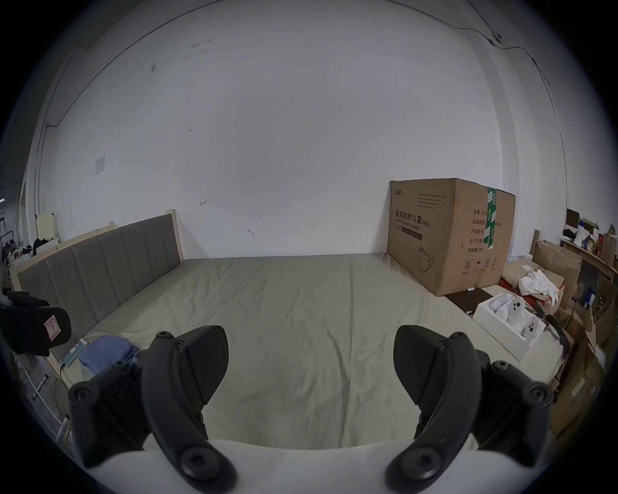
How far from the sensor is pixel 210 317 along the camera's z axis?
0.569 metres

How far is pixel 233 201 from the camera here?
3.583ft

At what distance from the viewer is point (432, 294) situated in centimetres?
66.4

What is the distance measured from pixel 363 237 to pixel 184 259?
133.0 centimetres

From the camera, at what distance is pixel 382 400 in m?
0.284

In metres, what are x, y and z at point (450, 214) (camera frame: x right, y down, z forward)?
(0.552, -0.129, 0.570)

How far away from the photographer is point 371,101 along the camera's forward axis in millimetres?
909

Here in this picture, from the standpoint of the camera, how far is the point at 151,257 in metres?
0.820

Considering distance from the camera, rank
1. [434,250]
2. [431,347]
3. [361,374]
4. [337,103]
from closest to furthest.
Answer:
[431,347] → [361,374] → [434,250] → [337,103]

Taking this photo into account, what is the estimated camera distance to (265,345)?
46.5cm

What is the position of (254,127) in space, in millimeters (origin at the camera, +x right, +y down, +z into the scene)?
(-342, -753, 957)

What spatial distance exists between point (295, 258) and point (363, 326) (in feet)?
2.293

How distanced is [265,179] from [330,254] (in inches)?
25.07

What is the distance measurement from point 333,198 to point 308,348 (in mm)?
886

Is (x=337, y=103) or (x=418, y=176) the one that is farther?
(x=418, y=176)

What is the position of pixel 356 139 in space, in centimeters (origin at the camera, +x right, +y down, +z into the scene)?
(29.6, -67.6, 99.6)

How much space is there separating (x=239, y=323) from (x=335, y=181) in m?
0.932

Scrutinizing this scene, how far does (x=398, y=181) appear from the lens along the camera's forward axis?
994 mm

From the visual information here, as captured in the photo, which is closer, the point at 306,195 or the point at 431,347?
the point at 431,347

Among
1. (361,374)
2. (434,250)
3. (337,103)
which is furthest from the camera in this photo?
(337,103)

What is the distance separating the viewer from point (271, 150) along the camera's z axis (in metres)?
1.008

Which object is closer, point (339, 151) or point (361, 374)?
point (361, 374)

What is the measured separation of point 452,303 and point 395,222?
0.630 m
